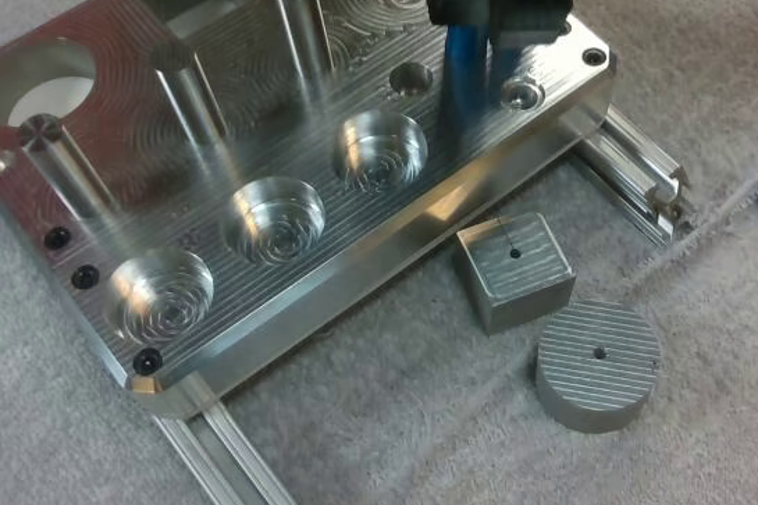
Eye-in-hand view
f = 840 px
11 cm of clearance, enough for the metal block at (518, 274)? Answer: Yes.
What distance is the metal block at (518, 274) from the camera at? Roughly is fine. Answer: 36 cm.
